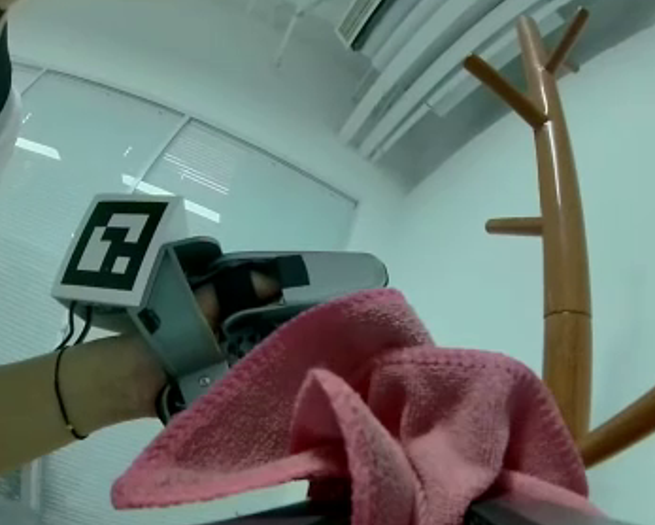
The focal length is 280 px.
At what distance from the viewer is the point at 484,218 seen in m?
0.995

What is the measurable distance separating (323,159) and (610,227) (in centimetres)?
144.1

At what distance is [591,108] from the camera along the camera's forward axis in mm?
698

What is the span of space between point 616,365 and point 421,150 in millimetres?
1881

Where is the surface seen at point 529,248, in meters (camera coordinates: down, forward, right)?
(-0.075, 0.720, 0.580)

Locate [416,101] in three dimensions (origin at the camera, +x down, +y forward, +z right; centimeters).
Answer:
(-83.3, 139.0, 38.9)

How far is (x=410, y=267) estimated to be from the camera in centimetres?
137.6

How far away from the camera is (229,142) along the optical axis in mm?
1537

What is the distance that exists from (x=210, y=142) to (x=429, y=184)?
1.163m

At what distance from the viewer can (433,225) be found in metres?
1.341

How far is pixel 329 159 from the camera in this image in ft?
5.531

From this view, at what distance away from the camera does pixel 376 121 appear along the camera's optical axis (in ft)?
5.447

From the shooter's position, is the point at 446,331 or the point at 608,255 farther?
the point at 446,331

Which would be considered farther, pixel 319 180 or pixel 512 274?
pixel 319 180

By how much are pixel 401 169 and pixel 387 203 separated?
0.935 feet

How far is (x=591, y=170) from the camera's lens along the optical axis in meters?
0.611

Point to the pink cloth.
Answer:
(404, 410)

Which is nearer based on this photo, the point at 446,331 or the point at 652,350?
the point at 652,350
